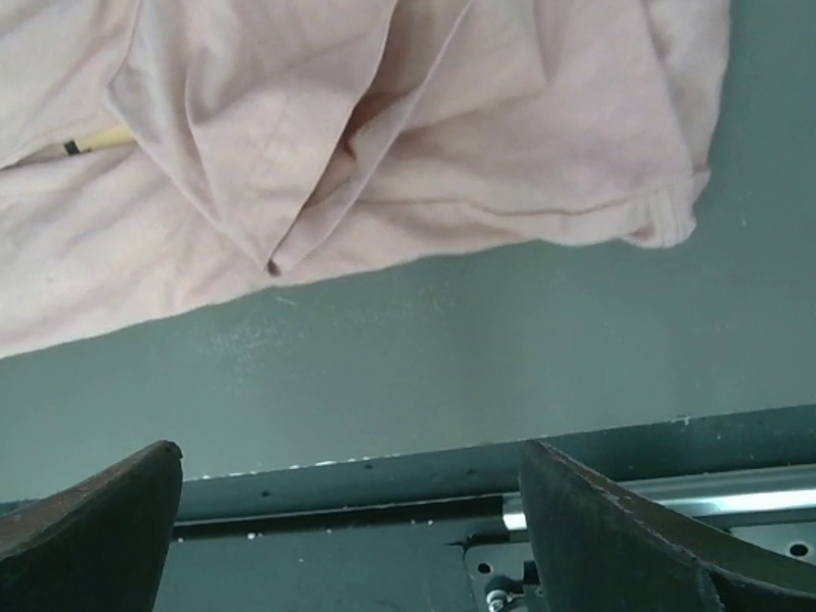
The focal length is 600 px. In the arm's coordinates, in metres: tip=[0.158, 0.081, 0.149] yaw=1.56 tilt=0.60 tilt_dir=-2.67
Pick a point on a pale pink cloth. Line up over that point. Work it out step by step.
Pale pink cloth: pixel (321, 137)
Going straight down, the gripper lands at: (443, 315)
Gap right in the picture ≈ -0.043 m
Gap up in the picture ≈ 0.076 m
Picture right, in the arm's axes = (cos(yaw), sin(yaw)) = (cos(1.56), sin(1.56)) = (0.011, 1.000)
Picture up, in the arm's axes = (-sin(yaw), cos(yaw)) = (-1.000, 0.011)
Move = gap right × picture right + gap up × picture up = -0.043 × (0.011, 1.000) + 0.076 × (-1.000, 0.011) = (-0.076, -0.042) m
Goal = tip + move = (0.158, 0.081) + (-0.076, -0.042) = (0.082, 0.039) m
Length of the move = √((-0.076)² + (-0.042)²) = 0.087 m
Lined up before the move (within 0.02 m)? 0.087 ≥ 0.02, so no
